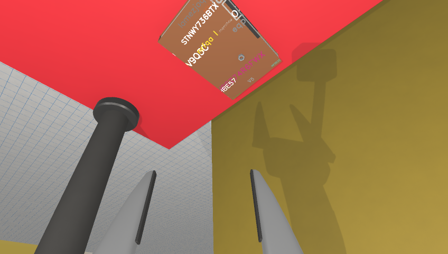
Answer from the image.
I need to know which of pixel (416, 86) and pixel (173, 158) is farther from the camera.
Pixel (173, 158)
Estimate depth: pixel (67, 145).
About 158.0 centimetres
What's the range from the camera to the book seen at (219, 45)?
About 34.0 centimetres
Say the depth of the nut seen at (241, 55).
About 35.0 centimetres
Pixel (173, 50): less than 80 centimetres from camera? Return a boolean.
True
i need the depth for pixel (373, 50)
About 50.3 centimetres
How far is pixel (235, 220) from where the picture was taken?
About 53.1 centimetres
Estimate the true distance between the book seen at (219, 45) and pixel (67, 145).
About 173.2 centimetres
